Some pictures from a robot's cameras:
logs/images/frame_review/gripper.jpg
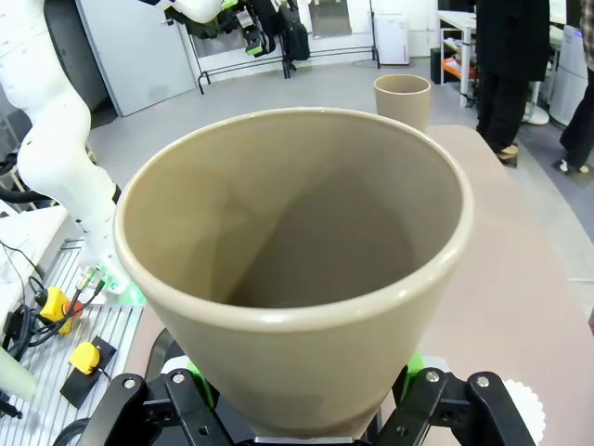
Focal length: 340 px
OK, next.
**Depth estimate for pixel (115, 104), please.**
Somewhere near 3.46 m.

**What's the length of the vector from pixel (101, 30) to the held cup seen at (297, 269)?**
Roughly 4.11 m.

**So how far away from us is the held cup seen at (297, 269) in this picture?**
The depth is 0.15 m.

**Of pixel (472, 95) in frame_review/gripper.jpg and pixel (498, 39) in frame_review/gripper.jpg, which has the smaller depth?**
Pixel (498, 39) in frame_review/gripper.jpg is closer to the camera.

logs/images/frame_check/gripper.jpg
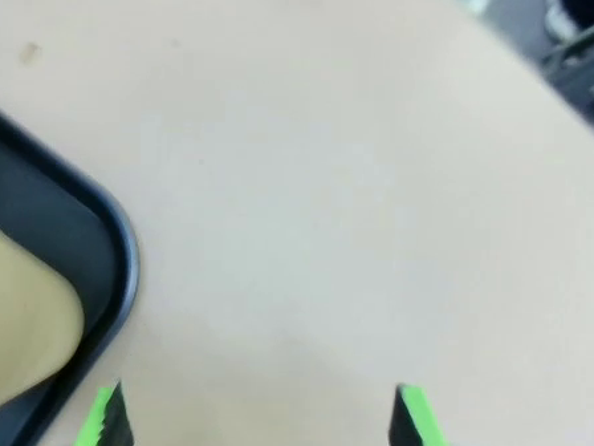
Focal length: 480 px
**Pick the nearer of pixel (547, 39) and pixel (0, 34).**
That's pixel (0, 34).

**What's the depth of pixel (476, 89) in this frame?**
Its depth is about 0.33 m.

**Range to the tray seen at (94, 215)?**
Maybe 0.25 m.

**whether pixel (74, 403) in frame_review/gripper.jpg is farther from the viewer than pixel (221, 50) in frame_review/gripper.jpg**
no

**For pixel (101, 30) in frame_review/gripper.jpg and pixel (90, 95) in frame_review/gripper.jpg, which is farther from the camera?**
Pixel (90, 95) in frame_review/gripper.jpg is further.

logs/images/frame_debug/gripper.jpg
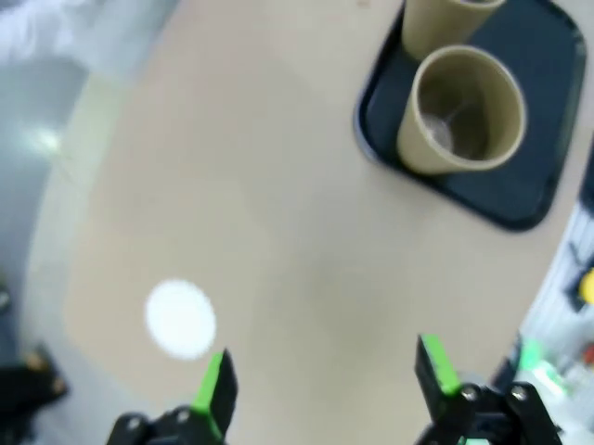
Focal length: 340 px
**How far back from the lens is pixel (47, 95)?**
About 0.43 m from the camera.

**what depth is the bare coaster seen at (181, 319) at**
It's about 0.41 m away.

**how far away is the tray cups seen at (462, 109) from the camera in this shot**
Maybe 0.32 m.

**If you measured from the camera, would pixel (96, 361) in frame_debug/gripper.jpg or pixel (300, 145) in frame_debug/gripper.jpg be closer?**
Pixel (300, 145) in frame_debug/gripper.jpg, it seems.

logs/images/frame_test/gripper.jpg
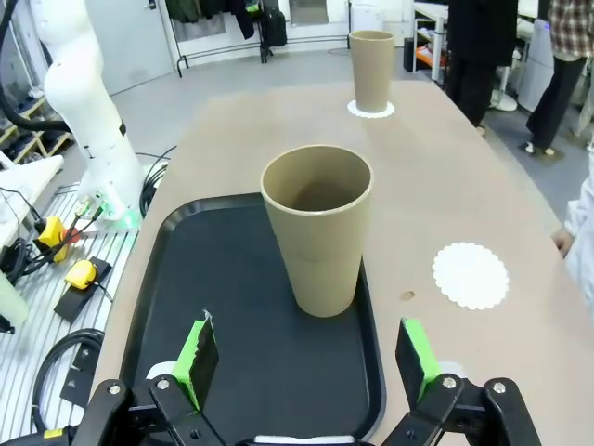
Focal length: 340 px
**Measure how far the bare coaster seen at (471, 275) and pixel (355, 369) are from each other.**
Roughly 0.18 m.

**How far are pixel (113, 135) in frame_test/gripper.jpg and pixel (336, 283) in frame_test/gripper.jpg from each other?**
Around 0.58 m.

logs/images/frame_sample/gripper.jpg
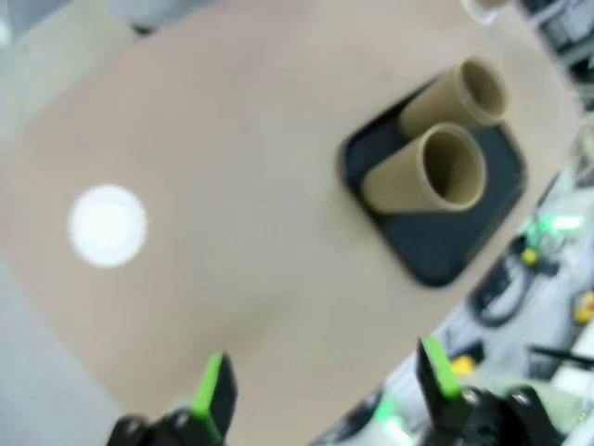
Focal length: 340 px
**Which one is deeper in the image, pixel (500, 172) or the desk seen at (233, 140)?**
That would be pixel (500, 172).

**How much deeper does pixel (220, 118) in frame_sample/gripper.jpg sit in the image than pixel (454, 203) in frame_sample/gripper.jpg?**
About 0.07 m further away.

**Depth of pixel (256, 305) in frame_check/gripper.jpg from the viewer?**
The camera is 0.27 m from pixel (256, 305) in frame_check/gripper.jpg.

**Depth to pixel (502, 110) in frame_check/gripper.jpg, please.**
Somewhere near 0.34 m.

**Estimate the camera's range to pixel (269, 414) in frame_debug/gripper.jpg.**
About 0.40 m from the camera.

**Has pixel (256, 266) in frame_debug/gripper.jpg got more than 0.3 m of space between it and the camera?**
yes

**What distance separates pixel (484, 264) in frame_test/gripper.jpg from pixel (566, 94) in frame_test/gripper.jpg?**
I get 2.11 m.

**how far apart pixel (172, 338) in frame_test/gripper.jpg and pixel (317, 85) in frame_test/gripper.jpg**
About 0.65 m apart.

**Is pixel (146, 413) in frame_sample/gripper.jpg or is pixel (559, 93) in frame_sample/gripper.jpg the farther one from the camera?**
Pixel (559, 93) in frame_sample/gripper.jpg sits farther back.

